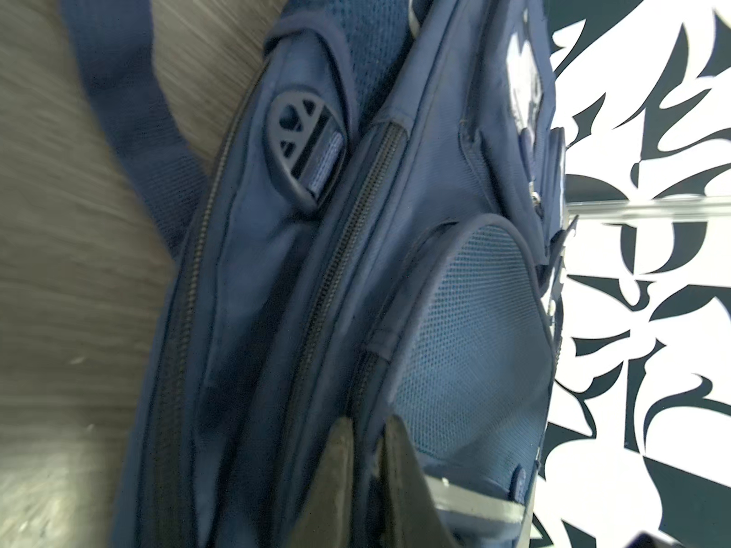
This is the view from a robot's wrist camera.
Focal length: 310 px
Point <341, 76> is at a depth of 10.6 centimetres.
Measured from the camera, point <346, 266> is 9.1 centimetres away.
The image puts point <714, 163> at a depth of 55.6 centimetres.
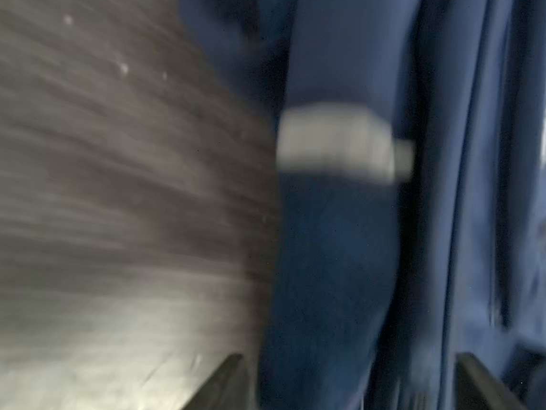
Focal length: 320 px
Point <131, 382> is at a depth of 12.3 centimetres.
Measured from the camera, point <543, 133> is 9.6 centimetres away.
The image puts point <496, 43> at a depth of 8.8 centimetres.
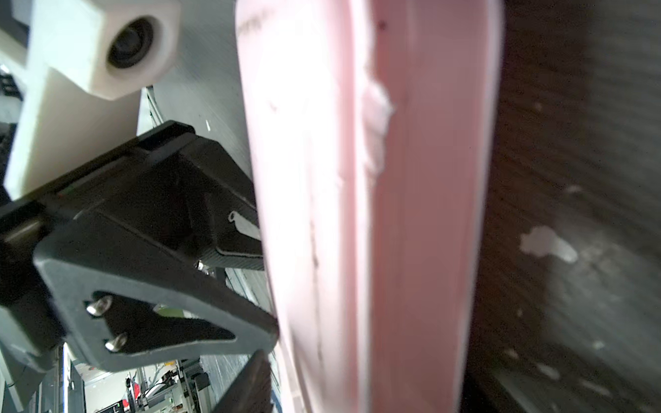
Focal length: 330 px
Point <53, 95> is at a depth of 11.4 centimetres.
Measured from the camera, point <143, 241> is 13.2 centimetres away.
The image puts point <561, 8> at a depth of 5.0 centimetres.
